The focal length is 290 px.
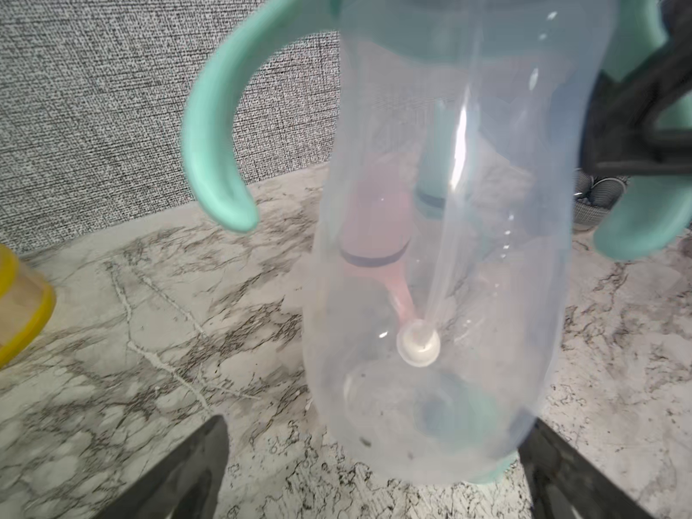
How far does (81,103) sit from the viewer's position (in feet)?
1.36

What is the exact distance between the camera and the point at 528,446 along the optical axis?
7.6cm

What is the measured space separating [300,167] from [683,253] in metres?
0.62

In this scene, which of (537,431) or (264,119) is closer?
(537,431)

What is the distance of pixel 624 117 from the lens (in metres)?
0.07

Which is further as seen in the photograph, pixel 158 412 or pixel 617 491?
pixel 158 412

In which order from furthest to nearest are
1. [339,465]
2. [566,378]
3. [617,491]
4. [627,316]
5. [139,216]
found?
[139,216] > [627,316] > [566,378] > [339,465] > [617,491]

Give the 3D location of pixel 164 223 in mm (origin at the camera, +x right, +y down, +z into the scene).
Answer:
(-267, -50, 453)

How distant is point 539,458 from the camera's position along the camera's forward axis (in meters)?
0.07

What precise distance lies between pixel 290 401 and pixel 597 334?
0.33 meters

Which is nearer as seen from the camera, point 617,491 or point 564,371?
point 617,491

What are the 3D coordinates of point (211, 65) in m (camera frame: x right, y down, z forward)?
(-0.031, -0.042, 0.071)

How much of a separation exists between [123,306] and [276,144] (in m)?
0.35

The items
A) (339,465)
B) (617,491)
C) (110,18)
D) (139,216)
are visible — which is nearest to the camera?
(617,491)

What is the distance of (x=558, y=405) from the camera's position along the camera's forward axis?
0.25 m

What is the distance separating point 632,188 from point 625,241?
0.57 inches

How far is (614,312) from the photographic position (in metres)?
0.32

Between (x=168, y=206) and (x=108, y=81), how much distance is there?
0.17 meters

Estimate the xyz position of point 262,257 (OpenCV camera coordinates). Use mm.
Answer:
(-110, -3, 399)

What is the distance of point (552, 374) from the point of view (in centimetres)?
27.3

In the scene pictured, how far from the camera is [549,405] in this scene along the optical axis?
0.832ft

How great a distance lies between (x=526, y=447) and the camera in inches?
3.03

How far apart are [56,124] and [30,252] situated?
162 mm
